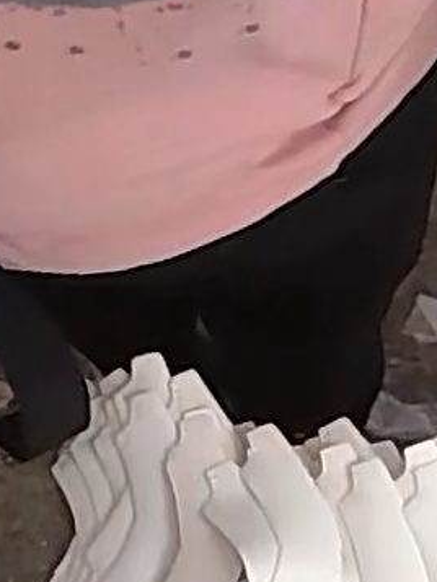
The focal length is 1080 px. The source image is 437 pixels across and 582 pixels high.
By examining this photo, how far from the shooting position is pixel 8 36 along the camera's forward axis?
10.27 inches

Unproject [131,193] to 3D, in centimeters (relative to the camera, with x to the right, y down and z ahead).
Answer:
(-2.9, -3.2, 36.1)

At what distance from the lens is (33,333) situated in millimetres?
446

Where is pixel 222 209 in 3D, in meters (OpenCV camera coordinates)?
(0.001, -0.031, 0.423)

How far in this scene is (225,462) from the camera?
1.620 feet

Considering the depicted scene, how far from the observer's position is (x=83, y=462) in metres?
0.511

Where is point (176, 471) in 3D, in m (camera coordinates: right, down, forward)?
(-0.019, 0.083, 0.491)

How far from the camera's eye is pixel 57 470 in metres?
0.515

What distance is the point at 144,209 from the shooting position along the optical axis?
1.258ft

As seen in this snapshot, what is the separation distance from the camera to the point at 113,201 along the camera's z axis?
0.360 m

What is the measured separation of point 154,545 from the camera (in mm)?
484

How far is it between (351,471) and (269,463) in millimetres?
38

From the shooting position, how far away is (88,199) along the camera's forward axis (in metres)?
0.349
